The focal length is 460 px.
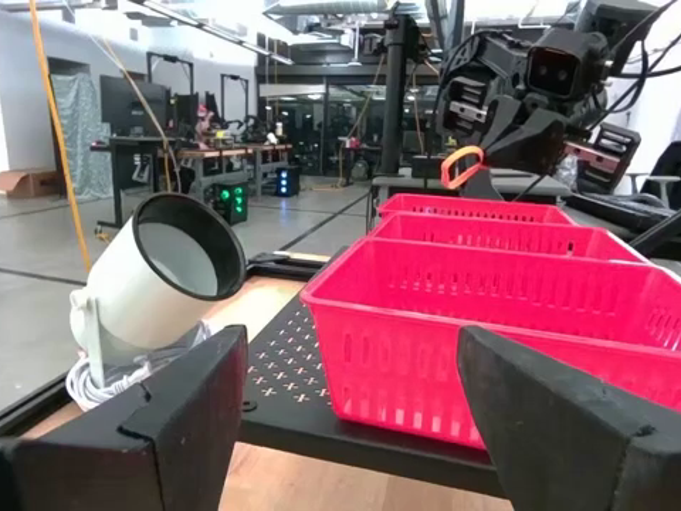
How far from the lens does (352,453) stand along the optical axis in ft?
0.779

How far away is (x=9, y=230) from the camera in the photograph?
13.783ft

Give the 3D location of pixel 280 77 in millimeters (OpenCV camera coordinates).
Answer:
(-791, -2309, 5930)

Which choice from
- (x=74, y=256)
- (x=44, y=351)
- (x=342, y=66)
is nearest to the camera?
(x=44, y=351)

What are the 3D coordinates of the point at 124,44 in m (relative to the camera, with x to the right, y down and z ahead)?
(-2.550, -2.481, 5.241)

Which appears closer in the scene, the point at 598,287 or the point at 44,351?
the point at 598,287

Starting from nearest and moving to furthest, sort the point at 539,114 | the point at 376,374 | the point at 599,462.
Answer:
the point at 599,462, the point at 376,374, the point at 539,114

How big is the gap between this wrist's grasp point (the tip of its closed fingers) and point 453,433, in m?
0.153

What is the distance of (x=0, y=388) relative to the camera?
1981 mm

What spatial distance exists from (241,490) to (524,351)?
0.305 metres

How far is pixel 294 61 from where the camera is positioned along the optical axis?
5865 millimetres

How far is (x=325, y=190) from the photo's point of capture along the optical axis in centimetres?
619.9

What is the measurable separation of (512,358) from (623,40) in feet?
1.560

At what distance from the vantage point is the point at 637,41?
1.449ft

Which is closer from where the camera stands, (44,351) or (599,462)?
(599,462)

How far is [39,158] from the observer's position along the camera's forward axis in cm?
517.1

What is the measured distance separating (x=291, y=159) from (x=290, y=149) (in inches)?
5.24

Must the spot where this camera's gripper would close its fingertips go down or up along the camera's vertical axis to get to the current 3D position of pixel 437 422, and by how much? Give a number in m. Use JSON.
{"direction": "down", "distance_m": 0.064}

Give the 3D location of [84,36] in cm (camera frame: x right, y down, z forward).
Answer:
(-288.7, -247.1, 498.0)

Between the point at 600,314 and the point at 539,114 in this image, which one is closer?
the point at 600,314

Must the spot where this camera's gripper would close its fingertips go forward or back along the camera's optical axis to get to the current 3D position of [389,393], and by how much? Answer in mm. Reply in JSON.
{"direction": "forward", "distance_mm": 120}

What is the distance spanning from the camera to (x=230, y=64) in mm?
5788

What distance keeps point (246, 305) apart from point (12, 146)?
5661 millimetres

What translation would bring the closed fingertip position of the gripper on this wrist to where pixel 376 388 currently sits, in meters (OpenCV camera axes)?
(0.014, 0.046, 0.119)

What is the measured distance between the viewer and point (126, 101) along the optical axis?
4221 millimetres

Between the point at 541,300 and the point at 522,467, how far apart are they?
0.814ft

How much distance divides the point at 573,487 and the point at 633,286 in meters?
0.255
